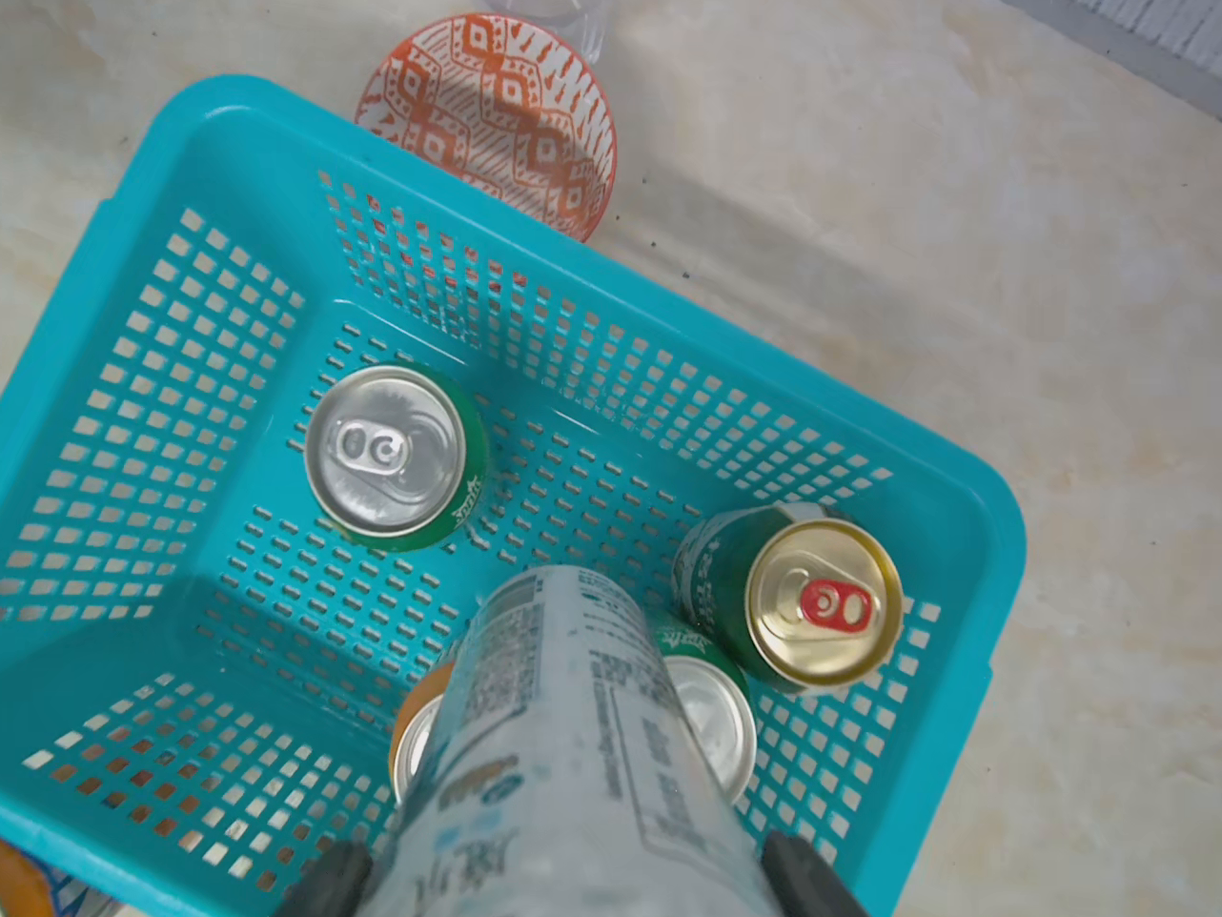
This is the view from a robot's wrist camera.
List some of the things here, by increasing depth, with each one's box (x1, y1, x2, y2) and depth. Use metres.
- green can: [646, 609, 758, 802]; 0.214 m
- green can: [673, 502, 903, 693]; 0.217 m
- green can: [304, 363, 490, 552]; 0.217 m
- orange patterned bowl: [355, 13, 617, 240]; 0.312 m

